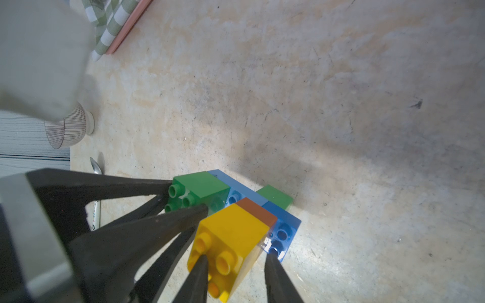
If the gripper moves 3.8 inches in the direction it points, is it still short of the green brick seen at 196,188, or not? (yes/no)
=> no
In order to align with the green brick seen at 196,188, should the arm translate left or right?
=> left
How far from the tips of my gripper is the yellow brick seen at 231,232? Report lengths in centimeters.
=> approximately 1.8 centimeters
